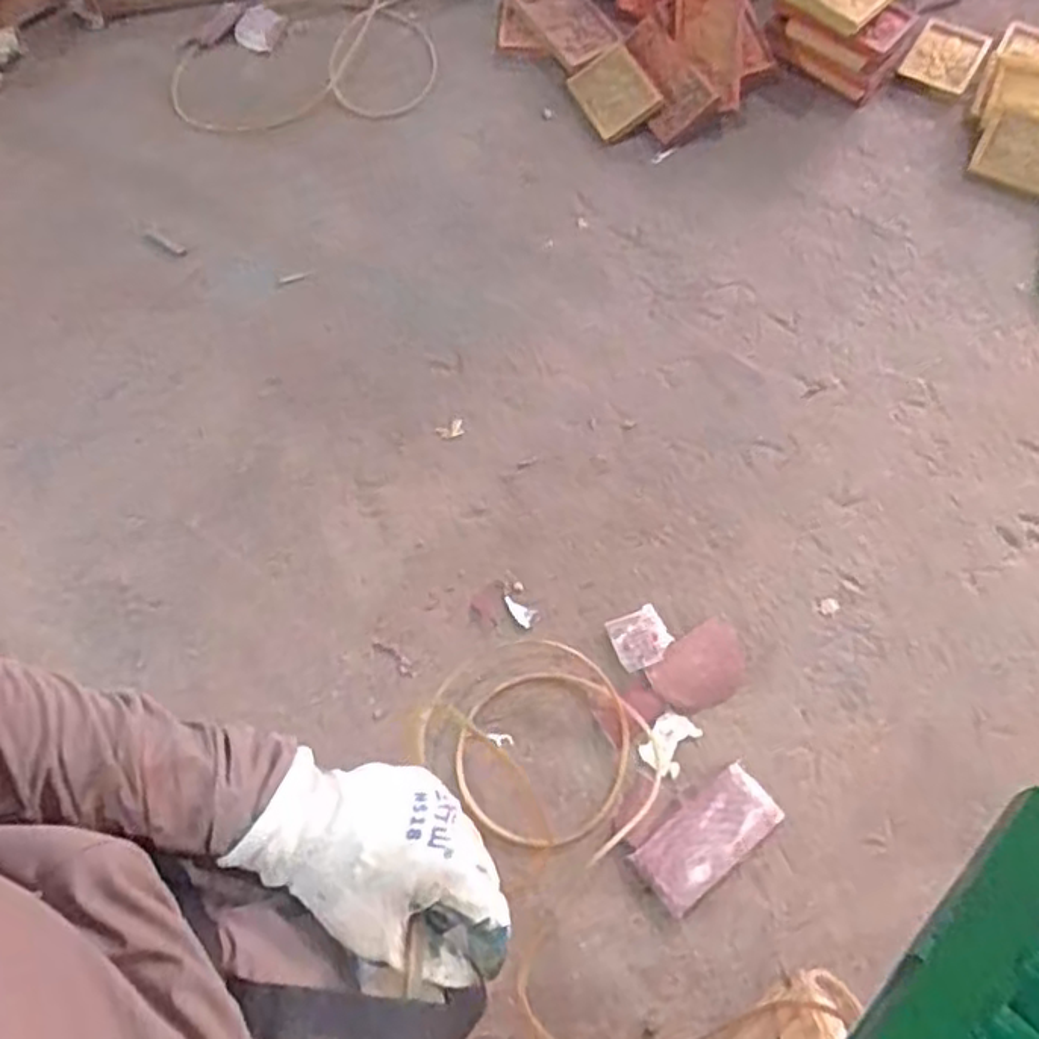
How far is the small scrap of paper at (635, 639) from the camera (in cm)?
137.3
